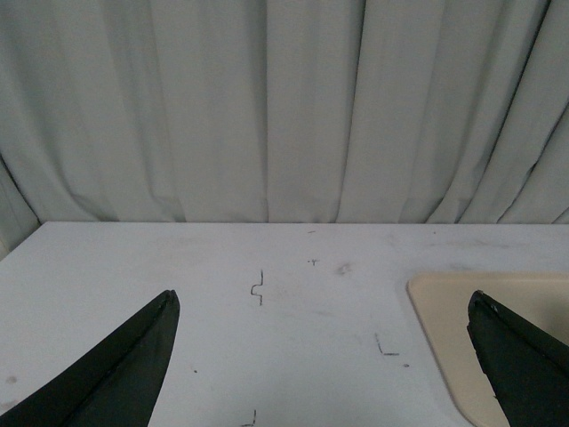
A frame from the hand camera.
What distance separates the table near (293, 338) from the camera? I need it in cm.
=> 41.2 cm
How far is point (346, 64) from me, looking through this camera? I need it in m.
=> 0.455 m
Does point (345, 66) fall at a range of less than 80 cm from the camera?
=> Yep
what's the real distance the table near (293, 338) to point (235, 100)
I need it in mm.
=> 318 mm
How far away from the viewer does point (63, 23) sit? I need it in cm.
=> 42.5 cm
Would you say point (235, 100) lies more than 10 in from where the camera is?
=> Yep
